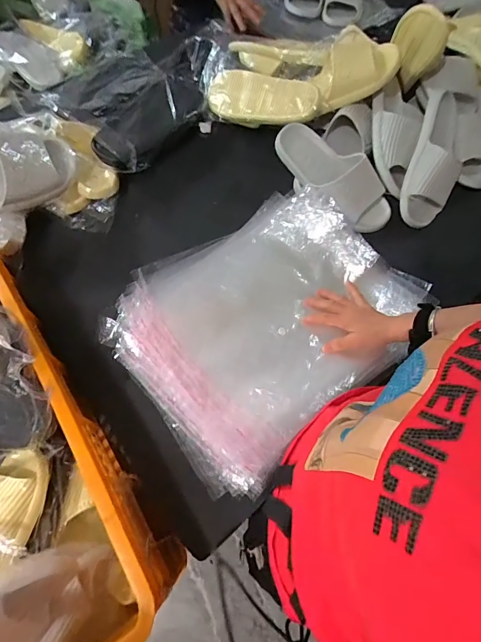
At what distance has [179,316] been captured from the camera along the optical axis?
0.597m

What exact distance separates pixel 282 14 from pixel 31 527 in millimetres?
1316

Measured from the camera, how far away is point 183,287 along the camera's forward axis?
0.615 m

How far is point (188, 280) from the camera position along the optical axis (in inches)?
24.38

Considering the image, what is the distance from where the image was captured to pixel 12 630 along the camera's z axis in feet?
1.225

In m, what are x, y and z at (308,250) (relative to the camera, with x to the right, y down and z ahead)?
(0.121, -0.126, 0.667)

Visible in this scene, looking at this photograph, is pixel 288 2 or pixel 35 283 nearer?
pixel 35 283

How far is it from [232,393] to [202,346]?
0.294 feet

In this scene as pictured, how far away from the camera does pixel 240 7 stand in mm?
992

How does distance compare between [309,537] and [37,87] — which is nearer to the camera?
[309,537]

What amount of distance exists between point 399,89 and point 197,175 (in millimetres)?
462

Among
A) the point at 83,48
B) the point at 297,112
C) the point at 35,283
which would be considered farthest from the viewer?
the point at 83,48

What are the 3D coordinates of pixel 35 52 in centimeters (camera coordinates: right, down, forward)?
(-55.5, -72.8, 101.7)

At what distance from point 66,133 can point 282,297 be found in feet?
1.733

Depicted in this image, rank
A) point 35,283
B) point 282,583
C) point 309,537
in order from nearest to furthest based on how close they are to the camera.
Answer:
1. point 309,537
2. point 282,583
3. point 35,283

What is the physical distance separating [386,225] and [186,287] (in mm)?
422

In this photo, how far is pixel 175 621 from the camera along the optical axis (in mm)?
1122

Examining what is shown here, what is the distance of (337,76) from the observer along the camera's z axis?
72.6cm

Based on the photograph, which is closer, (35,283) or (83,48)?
(35,283)

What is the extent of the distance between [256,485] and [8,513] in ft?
1.053

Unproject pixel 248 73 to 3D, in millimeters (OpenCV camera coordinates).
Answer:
(16, -529, 801)

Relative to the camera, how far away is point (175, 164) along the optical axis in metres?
0.767

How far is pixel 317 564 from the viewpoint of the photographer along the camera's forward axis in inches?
13.59
